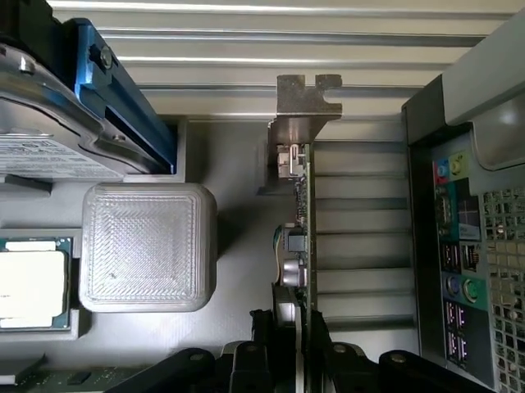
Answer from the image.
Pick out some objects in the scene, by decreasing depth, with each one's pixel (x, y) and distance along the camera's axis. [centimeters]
- computer processor: [41, 267]; 18.4 cm
- hard drive: [70, 110]; 8.9 cm
- clear plastic container: [147, 247]; 6.8 cm

